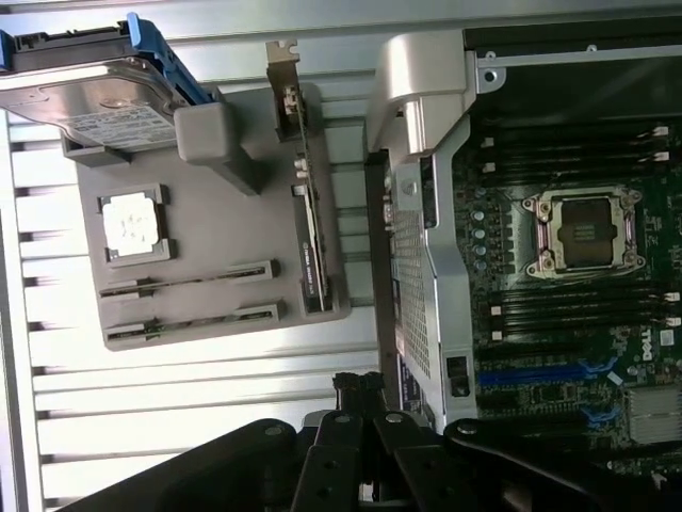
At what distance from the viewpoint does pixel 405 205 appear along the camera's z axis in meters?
0.217

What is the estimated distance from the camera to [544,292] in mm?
352

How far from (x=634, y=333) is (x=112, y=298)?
1.443 feet

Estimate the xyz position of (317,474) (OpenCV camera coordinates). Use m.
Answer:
(-0.004, 0.041, 0.081)

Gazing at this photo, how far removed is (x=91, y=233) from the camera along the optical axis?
360 millimetres

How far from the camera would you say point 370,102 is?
0.280 metres

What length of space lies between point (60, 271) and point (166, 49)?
242 mm

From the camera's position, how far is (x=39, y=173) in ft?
1.202

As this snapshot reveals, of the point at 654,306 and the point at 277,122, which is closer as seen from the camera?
the point at 277,122

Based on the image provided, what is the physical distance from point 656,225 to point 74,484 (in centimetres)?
56.1

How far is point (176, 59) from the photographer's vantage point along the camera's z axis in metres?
0.247

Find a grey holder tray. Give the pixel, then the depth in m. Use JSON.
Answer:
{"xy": [214, 245], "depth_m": 0.359}

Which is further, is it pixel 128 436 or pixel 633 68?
pixel 128 436

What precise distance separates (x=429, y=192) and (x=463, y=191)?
0.474 feet

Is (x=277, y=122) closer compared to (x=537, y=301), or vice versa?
(x=277, y=122)

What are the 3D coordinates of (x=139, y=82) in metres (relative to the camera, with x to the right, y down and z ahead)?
(-0.112, -0.099, 0.231)

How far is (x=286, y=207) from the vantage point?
35.9cm

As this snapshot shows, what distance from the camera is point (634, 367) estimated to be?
13.99 inches

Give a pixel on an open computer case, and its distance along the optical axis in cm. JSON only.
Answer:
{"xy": [426, 268], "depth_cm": 21.5}
